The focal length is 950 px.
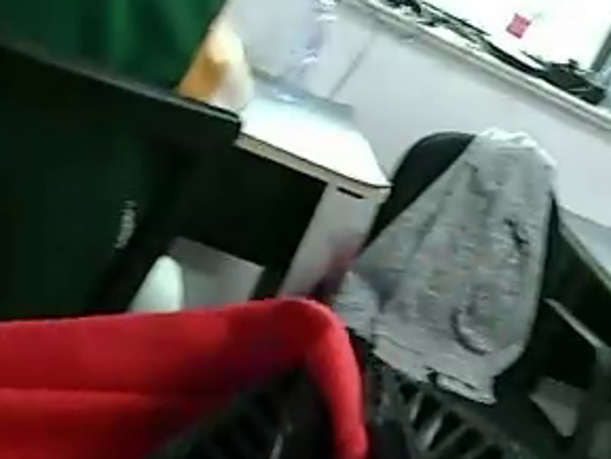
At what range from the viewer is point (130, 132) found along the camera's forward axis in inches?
28.86

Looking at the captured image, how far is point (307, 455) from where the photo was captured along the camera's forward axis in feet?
0.410

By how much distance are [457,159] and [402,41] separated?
0.637 meters

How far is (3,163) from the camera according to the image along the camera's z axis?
73.4 cm

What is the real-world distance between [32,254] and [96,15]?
197 millimetres

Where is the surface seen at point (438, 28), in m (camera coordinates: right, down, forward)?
(0.328, -0.495, 2.345)

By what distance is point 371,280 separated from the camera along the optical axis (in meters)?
1.805

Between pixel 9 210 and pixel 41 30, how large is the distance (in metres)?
0.145

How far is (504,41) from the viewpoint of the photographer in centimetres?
248.4

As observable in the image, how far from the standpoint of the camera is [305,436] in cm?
12.4

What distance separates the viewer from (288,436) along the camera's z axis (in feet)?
0.393

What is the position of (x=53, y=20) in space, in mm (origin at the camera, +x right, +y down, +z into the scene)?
(-196, -164, 783)

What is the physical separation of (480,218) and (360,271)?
0.832 feet

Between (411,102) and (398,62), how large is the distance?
104mm

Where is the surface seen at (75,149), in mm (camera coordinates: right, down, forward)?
(-169, -59, 728)

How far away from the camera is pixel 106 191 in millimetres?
763

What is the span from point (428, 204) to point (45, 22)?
1.104 m

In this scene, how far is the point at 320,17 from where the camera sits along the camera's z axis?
89.48 inches
